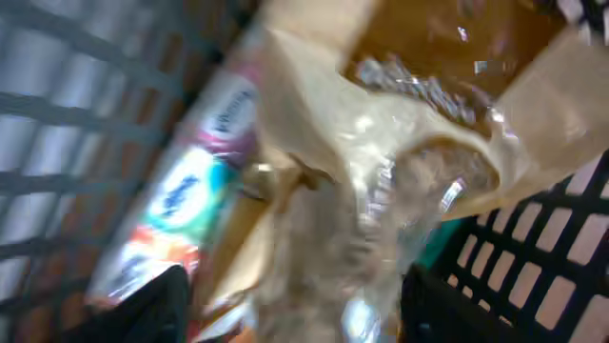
Check which of the spot at (584, 287) and the spot at (145, 305) is farther from the camera.
The spot at (584, 287).
Find the distance between the spot at (506, 260) and the spot at (418, 281). Round it. Don't use digits.
Sixteen centimetres.
Which one is less deep in the scene, the spot at (418, 281) or the spot at (109, 300)?
The spot at (418, 281).
From where this photo was taken, how far away is the spot at (574, 319)? Round it. Don't use digits.
Sixteen centimetres.
How far away from the viewer does the spot at (527, 219) sit? Round it. Don't use digits.
Twenty centimetres.
